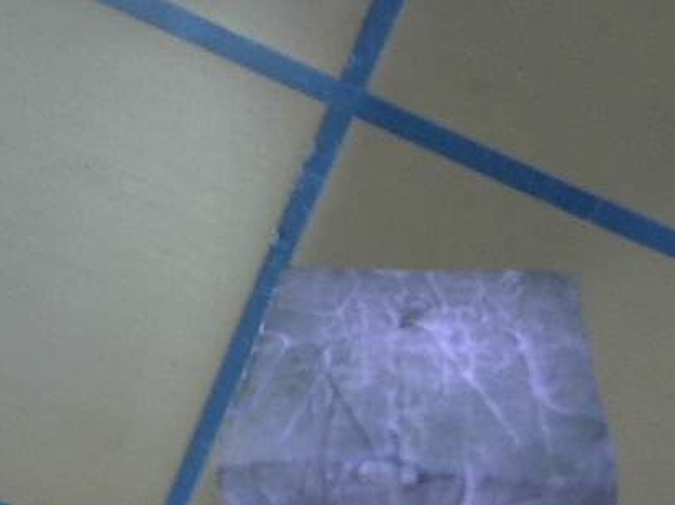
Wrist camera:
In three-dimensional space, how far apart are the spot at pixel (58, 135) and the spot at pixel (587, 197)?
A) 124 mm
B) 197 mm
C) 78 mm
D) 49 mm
B) 197 mm
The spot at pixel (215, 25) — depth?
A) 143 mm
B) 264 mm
B) 264 mm
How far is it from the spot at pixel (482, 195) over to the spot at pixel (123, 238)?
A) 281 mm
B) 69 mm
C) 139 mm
C) 139 mm
